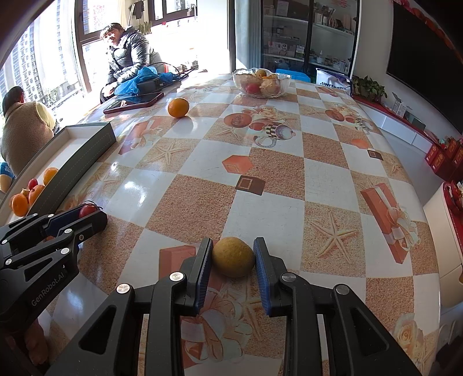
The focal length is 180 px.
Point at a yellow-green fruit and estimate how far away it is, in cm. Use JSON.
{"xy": [233, 259], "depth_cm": 10.3}
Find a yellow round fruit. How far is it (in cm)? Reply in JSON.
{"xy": [179, 106], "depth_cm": 24.3}
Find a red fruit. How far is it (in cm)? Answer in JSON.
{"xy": [87, 209], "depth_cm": 12.4}
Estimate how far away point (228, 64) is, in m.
1.174
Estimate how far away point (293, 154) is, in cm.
19.5
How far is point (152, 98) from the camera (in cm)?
33.8
